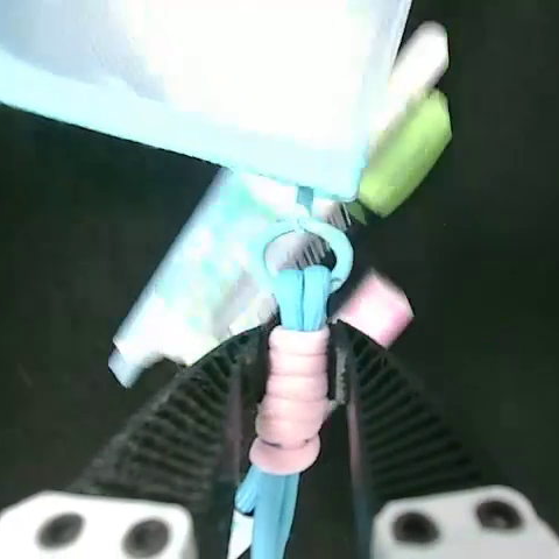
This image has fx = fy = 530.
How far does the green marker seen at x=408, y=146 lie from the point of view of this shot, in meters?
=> 0.179 meters
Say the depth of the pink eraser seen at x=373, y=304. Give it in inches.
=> 7.4 inches
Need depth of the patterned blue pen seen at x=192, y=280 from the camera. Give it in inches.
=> 7.1 inches
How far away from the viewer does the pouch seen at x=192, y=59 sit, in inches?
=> 6.8 inches
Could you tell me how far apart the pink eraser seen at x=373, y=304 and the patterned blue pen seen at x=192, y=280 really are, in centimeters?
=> 6.4 centimeters
